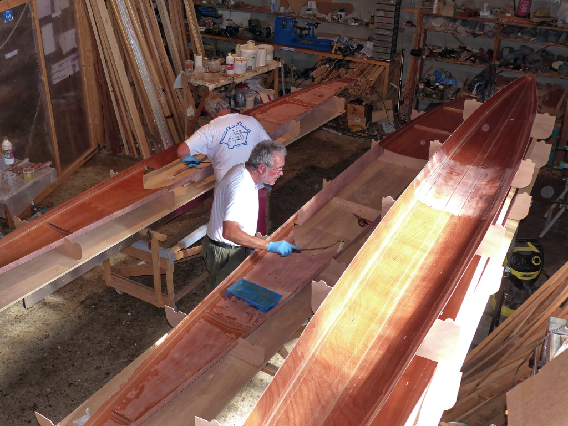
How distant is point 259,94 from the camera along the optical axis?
8.42m

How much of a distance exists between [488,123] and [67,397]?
16.1 ft

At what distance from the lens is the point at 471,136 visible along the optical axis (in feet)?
18.9

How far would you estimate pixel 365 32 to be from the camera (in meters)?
9.95

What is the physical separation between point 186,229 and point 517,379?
11.8ft

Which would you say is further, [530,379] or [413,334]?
[413,334]

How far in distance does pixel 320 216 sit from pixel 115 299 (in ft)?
7.57

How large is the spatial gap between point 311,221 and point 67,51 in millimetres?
4634

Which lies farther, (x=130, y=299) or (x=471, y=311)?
(x=130, y=299)

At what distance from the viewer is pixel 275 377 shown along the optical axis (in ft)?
9.34

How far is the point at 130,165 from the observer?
818 cm

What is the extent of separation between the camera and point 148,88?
7.87 metres

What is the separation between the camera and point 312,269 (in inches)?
167

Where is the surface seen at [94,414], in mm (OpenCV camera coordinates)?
(-1096, 1159, 3223)

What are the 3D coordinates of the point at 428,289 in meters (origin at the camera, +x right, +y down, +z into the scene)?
(0.93, 0.49, 3.61)

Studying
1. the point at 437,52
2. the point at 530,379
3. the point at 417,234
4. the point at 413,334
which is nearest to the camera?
the point at 530,379

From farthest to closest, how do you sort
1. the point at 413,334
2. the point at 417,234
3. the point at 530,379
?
1. the point at 417,234
2. the point at 413,334
3. the point at 530,379

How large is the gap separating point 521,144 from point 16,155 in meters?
5.75

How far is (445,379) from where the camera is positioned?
2.84m

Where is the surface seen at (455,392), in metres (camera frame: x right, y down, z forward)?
(0.85, 0.90, 2.79)

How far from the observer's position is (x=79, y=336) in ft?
17.0

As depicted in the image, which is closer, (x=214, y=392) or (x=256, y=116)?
(x=214, y=392)

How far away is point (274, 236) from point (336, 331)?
1.39 m
